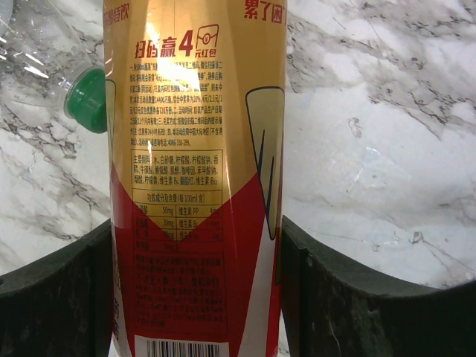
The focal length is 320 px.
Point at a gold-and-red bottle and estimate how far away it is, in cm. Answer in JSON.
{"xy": [193, 149], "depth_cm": 9.5}
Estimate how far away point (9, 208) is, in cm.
22.6
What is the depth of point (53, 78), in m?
0.207
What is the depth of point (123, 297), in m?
0.107
